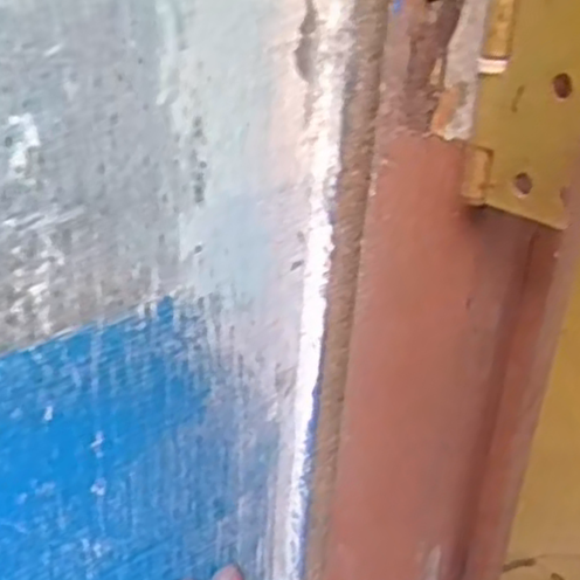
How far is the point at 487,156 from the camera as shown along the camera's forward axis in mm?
245

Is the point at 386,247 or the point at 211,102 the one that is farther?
the point at 386,247

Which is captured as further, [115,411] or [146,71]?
[115,411]

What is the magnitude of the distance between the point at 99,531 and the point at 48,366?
0.219ft

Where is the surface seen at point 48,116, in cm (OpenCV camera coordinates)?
(-5.9, -4.2, 21.1)

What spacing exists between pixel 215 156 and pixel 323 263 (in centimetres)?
6.5

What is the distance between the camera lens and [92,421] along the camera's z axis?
25.0 cm

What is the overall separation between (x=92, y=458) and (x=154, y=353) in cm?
3.7

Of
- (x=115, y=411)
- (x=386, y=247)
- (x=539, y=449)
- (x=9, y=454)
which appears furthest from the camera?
(x=539, y=449)

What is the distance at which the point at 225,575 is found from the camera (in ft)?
1.059

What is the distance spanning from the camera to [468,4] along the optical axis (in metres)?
0.252

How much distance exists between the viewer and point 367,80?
0.285 meters

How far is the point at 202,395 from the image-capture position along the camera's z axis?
11.34 inches

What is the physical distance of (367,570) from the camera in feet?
1.111

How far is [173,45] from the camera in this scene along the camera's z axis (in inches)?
9.24

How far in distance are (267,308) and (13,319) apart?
0.335 feet

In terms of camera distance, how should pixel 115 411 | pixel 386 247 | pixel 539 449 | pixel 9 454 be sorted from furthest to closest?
pixel 539 449, pixel 386 247, pixel 115 411, pixel 9 454

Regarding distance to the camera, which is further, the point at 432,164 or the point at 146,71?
the point at 432,164

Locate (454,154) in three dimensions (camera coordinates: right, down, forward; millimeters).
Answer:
(48, -39, 266)

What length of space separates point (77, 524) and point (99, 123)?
122 millimetres

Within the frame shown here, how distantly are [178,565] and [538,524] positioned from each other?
1.305m

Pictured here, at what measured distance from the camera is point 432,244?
279 mm

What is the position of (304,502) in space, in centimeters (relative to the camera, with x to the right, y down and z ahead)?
(0.6, 8.7, 34.8)
